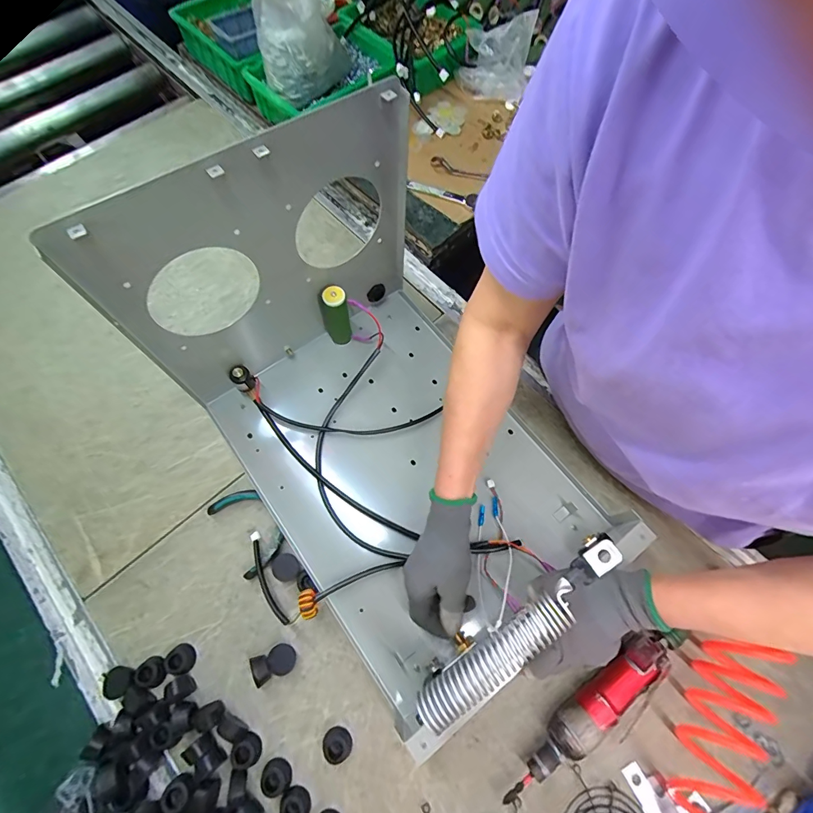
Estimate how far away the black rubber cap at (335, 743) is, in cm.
43.5
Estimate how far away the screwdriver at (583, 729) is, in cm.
43.3
